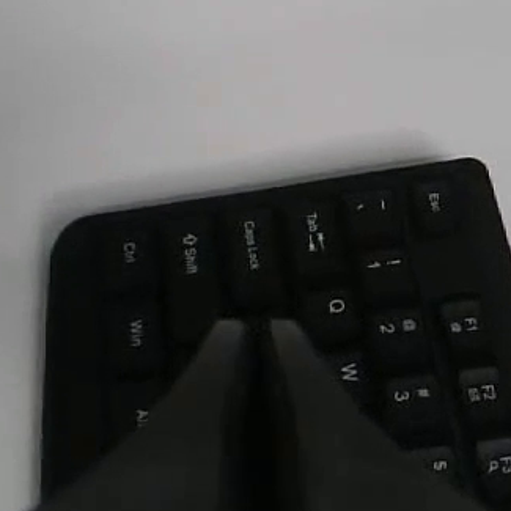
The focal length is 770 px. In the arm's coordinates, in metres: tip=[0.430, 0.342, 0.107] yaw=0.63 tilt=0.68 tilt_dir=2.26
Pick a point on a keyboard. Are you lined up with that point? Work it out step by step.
Keyboard: at (392, 264)
Going straight down, the gripper lands at: (260, 438)
Error right in the image ≈ 0.038 m
Error up in the image ≈ 0.049 m
Image right, in the arm's axes = (cos(yaw), sin(yaw)) = (cos(0.63), sin(0.63)) = (0.808, 0.589)
Image up, in the arm's axes = (-sin(yaw), cos(yaw)) = (-0.589, 0.808)
Move = error right × image right + error up × image up = 0.038 × (0.808, 0.589) + 0.049 × (-0.589, 0.808) = (0.002, 0.062) m
Goal = tip + move = (0.430, 0.342) + (0.002, 0.062) = (0.432, 0.404) m
Length of the move = √(0.002² + 0.062²) = 0.062 m
Lined up (within 0.02 m)? 0.062 ≥ 0.02, so no
